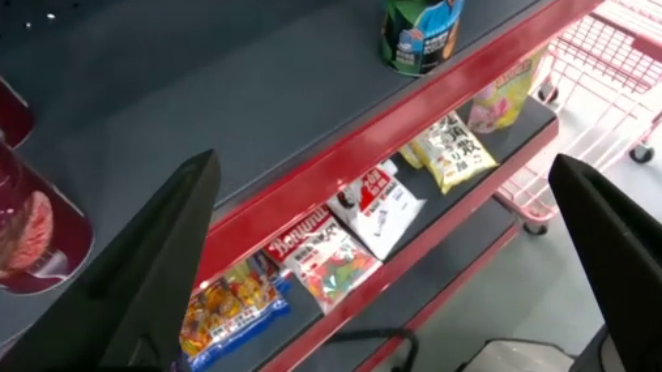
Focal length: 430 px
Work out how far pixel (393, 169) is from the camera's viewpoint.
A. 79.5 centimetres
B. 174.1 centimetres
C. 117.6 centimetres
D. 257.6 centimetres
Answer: A. 79.5 centimetres
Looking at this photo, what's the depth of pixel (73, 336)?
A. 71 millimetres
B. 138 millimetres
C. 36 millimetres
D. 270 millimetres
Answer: A. 71 millimetres
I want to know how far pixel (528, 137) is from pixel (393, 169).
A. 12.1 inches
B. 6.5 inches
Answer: A. 12.1 inches
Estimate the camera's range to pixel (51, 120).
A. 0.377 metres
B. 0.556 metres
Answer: A. 0.377 metres
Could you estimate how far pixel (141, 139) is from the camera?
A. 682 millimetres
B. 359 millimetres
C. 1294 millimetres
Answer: B. 359 millimetres
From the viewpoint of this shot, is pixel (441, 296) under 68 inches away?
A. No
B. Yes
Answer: B. Yes
